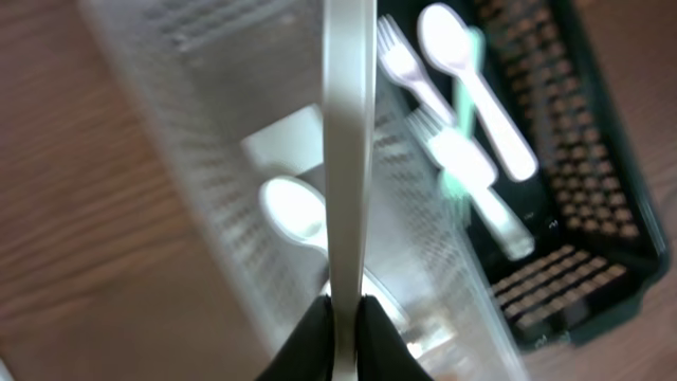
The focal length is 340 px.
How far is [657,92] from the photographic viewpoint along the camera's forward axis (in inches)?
12.05

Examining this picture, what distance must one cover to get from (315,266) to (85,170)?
19.5 cm

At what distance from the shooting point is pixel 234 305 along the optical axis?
0.929ft

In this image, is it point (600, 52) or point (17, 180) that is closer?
point (17, 180)

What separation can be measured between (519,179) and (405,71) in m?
0.132

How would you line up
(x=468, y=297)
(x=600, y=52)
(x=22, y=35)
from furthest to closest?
(x=600, y=52)
(x=22, y=35)
(x=468, y=297)

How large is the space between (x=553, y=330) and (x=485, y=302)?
0.170ft

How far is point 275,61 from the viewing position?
26.7cm

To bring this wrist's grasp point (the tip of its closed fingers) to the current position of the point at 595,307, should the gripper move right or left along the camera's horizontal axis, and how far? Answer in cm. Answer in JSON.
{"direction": "right", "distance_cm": 16.3}

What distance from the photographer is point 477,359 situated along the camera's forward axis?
10.58 inches

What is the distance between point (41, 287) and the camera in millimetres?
267

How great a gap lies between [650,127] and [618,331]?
191 mm

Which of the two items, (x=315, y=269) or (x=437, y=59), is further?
(x=315, y=269)

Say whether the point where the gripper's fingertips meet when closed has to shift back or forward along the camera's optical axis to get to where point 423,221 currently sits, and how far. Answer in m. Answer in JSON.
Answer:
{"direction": "forward", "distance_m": 0.164}

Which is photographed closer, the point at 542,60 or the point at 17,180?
the point at 542,60

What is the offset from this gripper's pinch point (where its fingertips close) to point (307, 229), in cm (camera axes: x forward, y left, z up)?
(17.0, 2.5, 0.5)

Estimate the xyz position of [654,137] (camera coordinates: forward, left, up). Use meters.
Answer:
(0.309, -0.285, 0.049)

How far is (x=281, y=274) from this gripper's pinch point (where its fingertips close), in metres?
0.196

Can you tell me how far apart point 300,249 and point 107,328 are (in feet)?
0.552

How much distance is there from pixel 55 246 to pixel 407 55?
1.023 feet

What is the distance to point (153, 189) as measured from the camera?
0.886 feet

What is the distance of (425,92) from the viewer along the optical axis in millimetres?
267

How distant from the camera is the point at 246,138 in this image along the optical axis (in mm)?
270

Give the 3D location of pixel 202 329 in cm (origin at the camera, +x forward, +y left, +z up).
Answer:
(28.2, 11.5, -11.4)

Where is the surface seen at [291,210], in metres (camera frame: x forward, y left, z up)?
(0.263, 0.038, -0.014)

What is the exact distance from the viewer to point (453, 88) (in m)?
0.268

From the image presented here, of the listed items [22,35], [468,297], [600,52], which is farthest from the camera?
[600,52]
